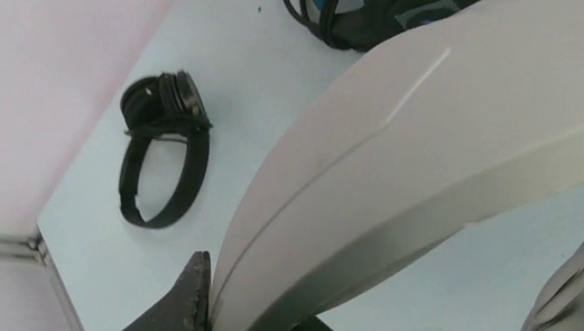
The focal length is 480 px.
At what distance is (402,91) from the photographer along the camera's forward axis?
0.249 feet

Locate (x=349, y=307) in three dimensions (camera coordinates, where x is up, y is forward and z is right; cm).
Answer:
(-12.2, 41.3, 4.8)

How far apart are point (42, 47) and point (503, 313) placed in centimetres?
55.4

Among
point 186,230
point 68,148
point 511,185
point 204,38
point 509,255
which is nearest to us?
point 511,185

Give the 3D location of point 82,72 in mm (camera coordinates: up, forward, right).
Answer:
(122, 613, -274)

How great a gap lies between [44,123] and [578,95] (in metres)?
0.670

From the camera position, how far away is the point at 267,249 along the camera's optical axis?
80 millimetres

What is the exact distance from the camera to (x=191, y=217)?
53.0 cm

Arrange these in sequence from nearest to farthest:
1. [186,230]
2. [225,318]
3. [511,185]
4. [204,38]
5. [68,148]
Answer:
[511,185], [225,318], [186,230], [204,38], [68,148]

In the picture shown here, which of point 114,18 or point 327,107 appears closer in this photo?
point 327,107

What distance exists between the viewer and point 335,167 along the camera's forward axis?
0.076 m

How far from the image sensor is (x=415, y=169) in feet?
0.224

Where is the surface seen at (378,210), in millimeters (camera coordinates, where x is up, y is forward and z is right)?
(-6, 69, 12)

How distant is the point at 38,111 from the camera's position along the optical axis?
0.606 m

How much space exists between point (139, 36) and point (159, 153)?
0.169 metres

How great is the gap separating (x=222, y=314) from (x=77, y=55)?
595 millimetres

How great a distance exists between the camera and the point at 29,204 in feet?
2.244

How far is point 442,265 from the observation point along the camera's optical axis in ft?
1.257

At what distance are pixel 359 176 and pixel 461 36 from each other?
0.084ft

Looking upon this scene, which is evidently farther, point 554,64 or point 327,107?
point 327,107

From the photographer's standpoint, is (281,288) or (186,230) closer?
(281,288)

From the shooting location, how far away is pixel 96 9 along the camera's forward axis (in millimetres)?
576
